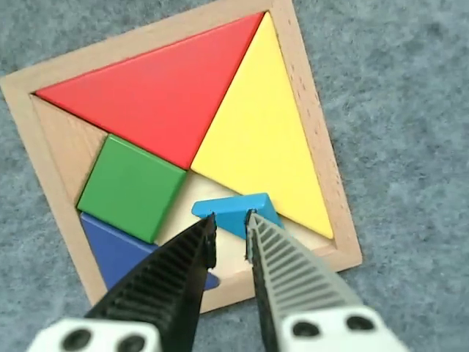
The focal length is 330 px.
> Slicing the image top to bottom at a point between the large yellow triangle at x=253, y=152 and the large red triangle at x=158, y=98, would the large red triangle at x=158, y=98 be in the left or right half?
left
> If you widened the canvas to add room next to the green square on the side away from the large yellow triangle at x=253, y=152, which edge would you extend, right or left?
left
> If y coordinates were measured upward from the bottom edge of the photo, which of the large red triangle at x=158, y=98 or the green square would have the larger y?
the large red triangle
> If you stood in front of the camera facing into its lens, which hand would be on the side of the green square: right or left?
right
